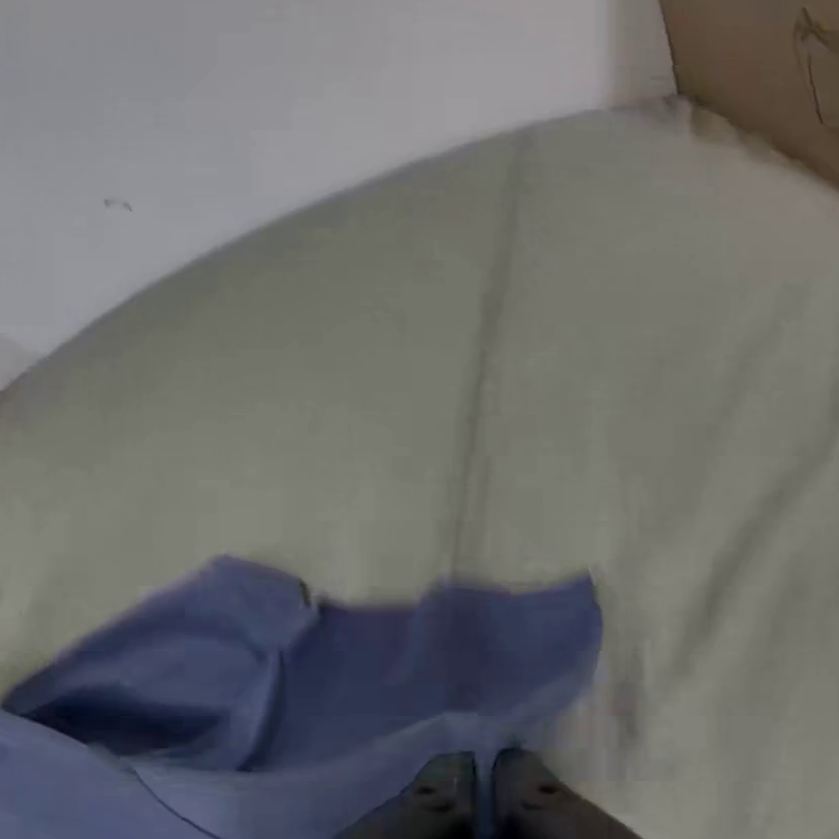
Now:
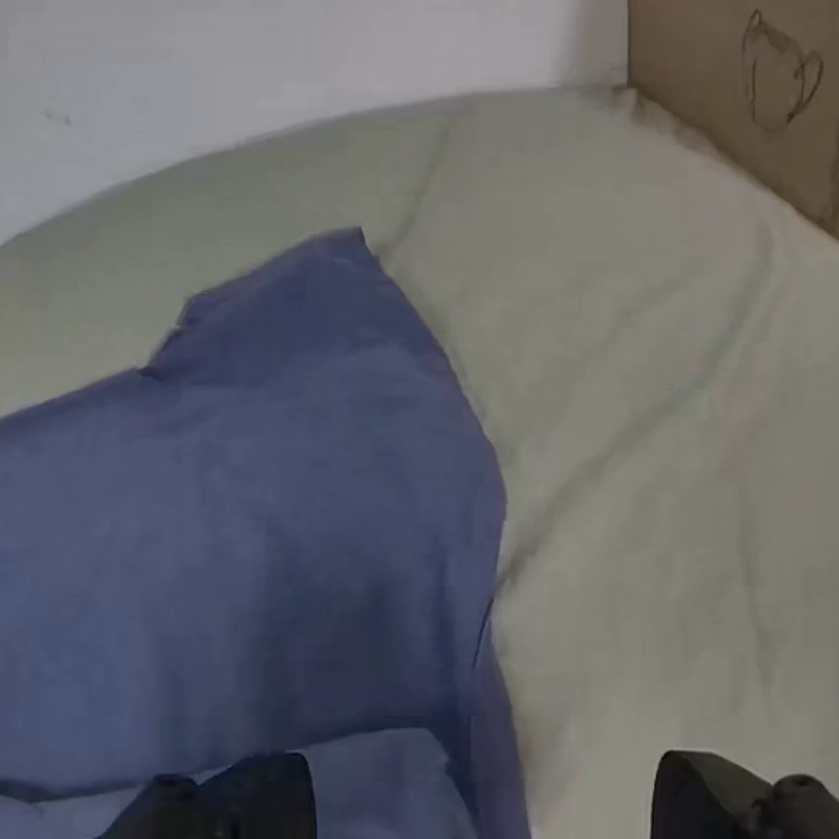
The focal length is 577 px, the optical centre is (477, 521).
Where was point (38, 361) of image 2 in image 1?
[147, 462]
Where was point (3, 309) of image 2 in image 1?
[97, 405]
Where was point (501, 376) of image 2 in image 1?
[635, 452]
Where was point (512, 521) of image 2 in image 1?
[674, 610]
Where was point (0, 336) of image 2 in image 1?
[100, 434]
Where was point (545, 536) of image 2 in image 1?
[706, 621]
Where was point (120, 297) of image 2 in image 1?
[220, 388]
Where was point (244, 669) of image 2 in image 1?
hidden
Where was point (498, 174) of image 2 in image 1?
[579, 217]
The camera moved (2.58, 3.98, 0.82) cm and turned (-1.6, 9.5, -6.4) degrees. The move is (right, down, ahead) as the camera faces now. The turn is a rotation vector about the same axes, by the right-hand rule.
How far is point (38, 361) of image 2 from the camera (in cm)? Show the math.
Same point in image 1: (147, 462)
Lens distortion: too large to triangulate
Depth by eye ≈ 41.2 cm
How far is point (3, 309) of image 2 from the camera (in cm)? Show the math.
Same point in image 1: (97, 405)
Lens distortion: too large to triangulate
Depth by eye ≈ 52.0 cm
